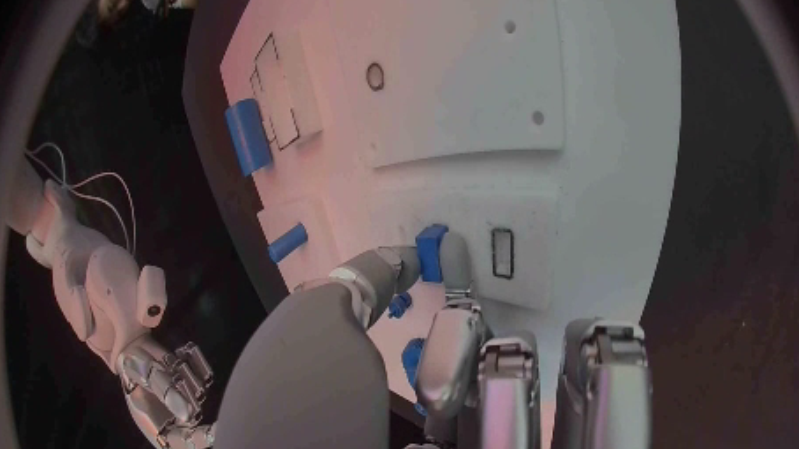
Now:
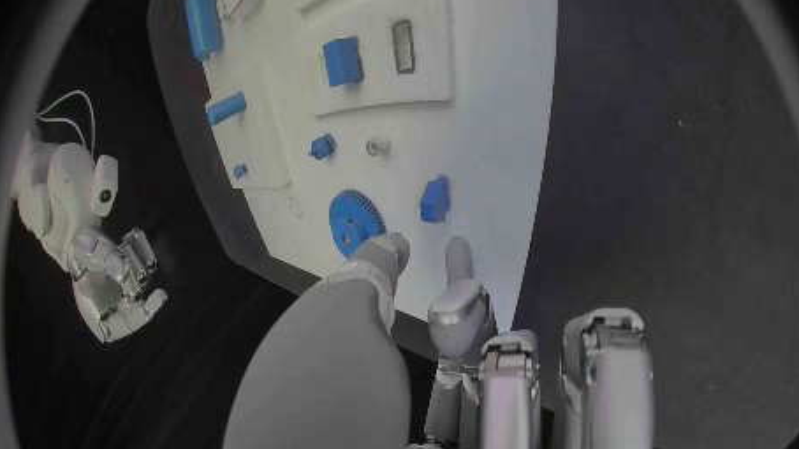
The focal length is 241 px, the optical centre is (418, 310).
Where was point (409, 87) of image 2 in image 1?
[505, 290]
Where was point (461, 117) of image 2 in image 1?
[553, 318]
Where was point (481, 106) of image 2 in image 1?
[573, 314]
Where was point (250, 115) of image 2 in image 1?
[313, 247]
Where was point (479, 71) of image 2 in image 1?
[577, 286]
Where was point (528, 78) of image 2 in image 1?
[623, 299]
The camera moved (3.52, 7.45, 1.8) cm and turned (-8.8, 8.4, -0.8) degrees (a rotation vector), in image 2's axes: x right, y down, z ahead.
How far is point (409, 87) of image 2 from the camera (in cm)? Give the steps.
In image 1: (505, 290)
Lens distortion: too large to triangulate
Estimated depth ≈ 11.7 cm
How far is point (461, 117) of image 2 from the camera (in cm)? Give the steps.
In image 1: (553, 318)
Lens distortion: too large to triangulate
Estimated depth ≈ 12.2 cm
